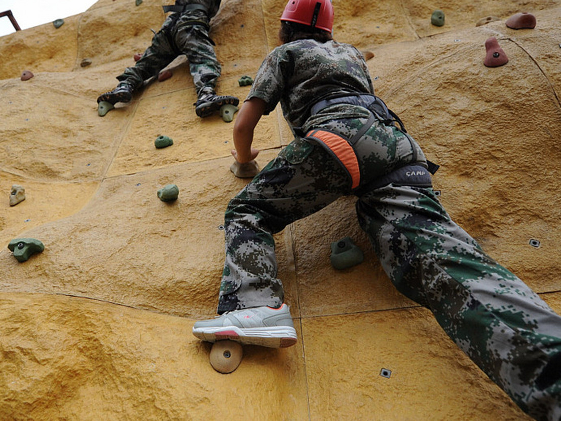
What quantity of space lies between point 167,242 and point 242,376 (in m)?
0.74

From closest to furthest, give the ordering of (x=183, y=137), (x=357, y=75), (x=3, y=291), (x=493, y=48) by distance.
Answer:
1. (x=3, y=291)
2. (x=357, y=75)
3. (x=493, y=48)
4. (x=183, y=137)

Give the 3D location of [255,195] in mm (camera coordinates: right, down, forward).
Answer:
(-103, -58, 1472)

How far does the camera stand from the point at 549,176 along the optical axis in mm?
1823

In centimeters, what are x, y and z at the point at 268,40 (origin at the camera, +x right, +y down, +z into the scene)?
(-12, -146, 338)

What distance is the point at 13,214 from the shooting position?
6.67 ft

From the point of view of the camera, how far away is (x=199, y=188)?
6.65ft

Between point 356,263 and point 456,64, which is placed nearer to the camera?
point 356,263

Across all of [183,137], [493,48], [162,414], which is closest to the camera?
[162,414]

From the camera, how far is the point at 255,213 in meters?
1.48

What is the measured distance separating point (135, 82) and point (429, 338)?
285 cm

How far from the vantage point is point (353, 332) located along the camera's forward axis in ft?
4.72

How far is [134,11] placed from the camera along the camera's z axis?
4127 mm

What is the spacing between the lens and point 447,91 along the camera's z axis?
6.94 ft

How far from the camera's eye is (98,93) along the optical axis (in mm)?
3204

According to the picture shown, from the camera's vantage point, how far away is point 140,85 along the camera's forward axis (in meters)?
3.20

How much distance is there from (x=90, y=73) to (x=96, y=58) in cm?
53

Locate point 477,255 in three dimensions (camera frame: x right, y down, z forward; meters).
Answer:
(0.56, 0.13, 1.23)

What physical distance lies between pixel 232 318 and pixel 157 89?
2512 millimetres

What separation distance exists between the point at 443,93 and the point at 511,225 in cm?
77

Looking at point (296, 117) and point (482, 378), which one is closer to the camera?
point (482, 378)

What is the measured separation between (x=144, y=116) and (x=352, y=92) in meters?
1.82

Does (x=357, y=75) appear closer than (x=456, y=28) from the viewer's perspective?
Yes
